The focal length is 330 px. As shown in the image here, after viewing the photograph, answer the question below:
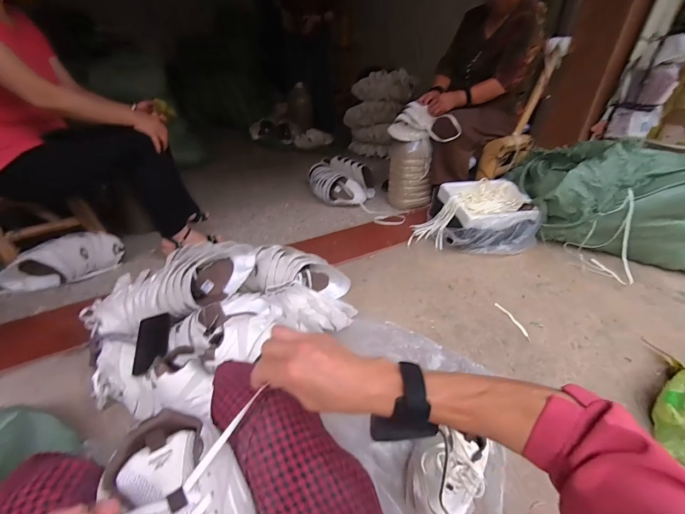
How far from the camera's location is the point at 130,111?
99.1 cm

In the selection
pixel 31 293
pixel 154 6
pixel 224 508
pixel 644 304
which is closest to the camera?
pixel 224 508

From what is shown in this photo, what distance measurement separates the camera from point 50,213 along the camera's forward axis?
3.598ft

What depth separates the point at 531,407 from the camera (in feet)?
0.999

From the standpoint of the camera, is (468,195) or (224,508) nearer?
(224,508)

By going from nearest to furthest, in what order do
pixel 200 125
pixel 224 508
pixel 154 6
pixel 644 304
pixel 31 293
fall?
pixel 224 508 < pixel 31 293 < pixel 644 304 < pixel 154 6 < pixel 200 125

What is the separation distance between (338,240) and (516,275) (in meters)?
0.702

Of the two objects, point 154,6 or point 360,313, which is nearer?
point 360,313

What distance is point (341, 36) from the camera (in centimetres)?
230.0

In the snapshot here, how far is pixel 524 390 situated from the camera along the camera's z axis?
312mm

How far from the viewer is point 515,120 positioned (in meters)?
1.442

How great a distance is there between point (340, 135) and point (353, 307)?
6.741 feet

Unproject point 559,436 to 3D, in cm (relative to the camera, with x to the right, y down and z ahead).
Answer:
(19.3, 15.9, 29.0)

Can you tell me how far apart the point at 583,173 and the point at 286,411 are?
1343 mm

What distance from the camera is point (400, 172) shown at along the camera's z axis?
147.0 cm

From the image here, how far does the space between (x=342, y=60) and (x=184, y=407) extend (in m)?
2.475

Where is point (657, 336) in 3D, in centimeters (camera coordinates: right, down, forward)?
(101.1, 25.4, 104.8)

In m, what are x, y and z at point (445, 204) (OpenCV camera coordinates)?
(0.422, -0.217, 1.342)

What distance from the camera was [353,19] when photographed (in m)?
2.198

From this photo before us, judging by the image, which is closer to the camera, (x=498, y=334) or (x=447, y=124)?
(x=498, y=334)

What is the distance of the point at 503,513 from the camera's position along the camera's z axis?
67.2 centimetres

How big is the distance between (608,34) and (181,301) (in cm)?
192.0

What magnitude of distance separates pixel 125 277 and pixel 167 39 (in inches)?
73.19
